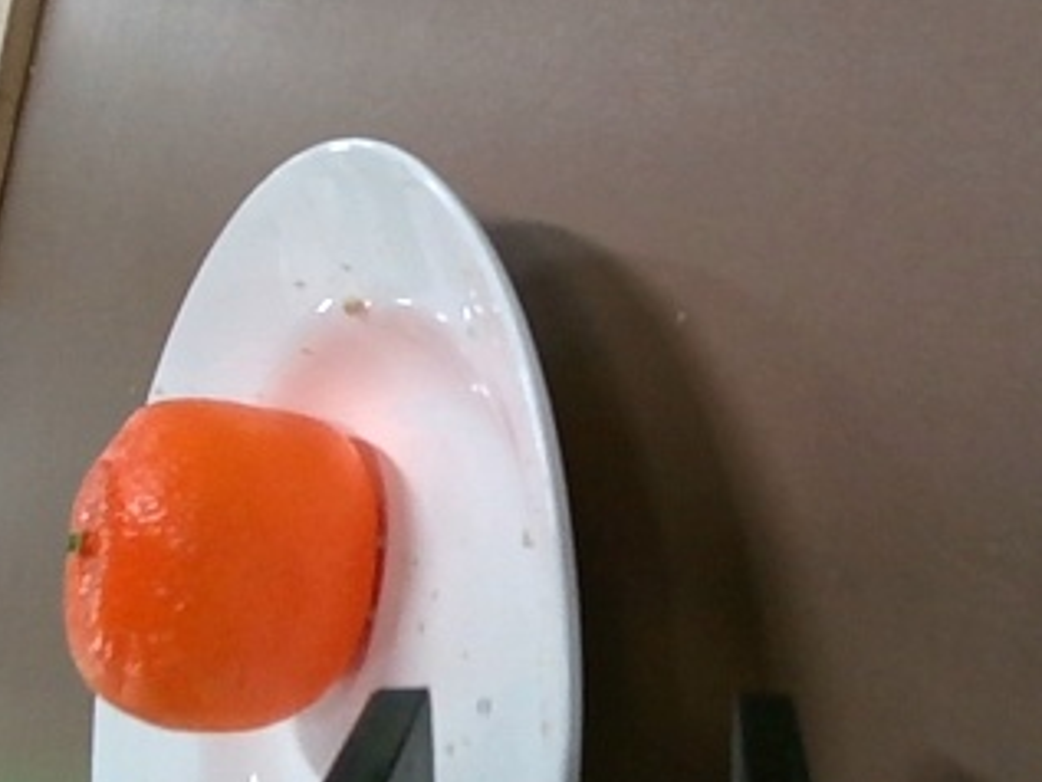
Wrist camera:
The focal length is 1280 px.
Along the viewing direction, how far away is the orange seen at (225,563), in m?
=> I'd say 0.261 m.
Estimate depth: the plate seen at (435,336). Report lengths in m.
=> Roughly 0.264 m from the viewpoint.
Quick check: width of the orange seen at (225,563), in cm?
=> Roughly 6.6 cm.
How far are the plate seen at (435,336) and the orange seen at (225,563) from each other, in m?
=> The distance is about 0.063 m.
